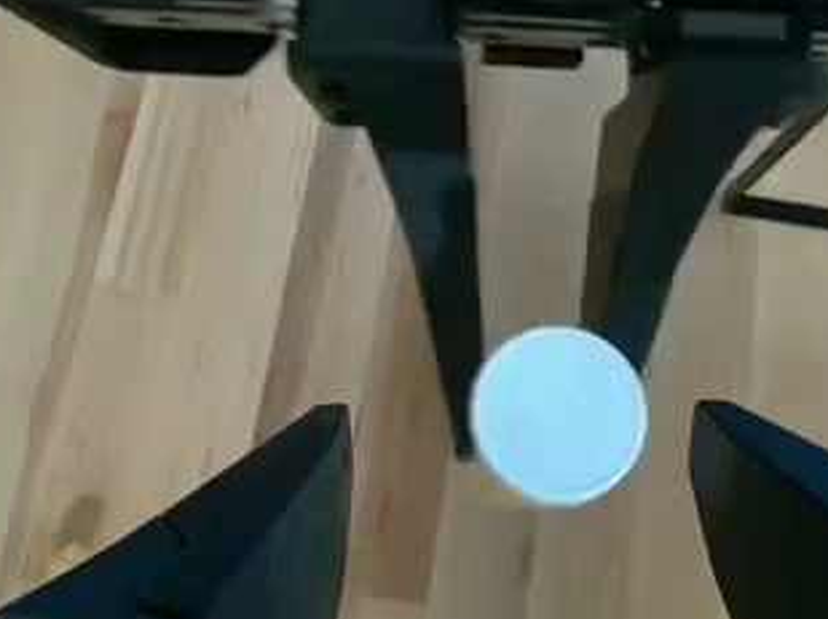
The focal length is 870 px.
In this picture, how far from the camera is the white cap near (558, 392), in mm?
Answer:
130 mm
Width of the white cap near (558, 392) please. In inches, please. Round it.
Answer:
1 in
